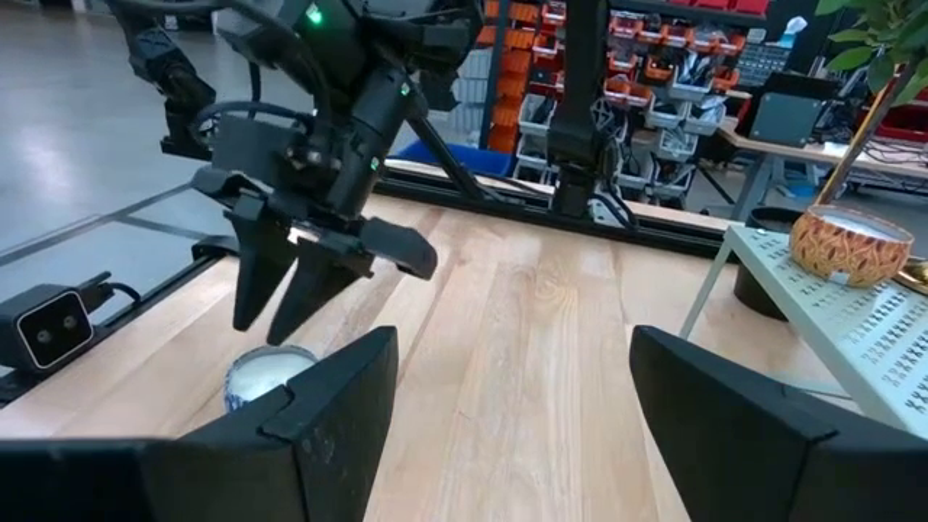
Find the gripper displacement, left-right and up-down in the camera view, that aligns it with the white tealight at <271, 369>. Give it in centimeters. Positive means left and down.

[14.3, 12.3]

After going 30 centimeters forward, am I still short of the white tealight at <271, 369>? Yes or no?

No.

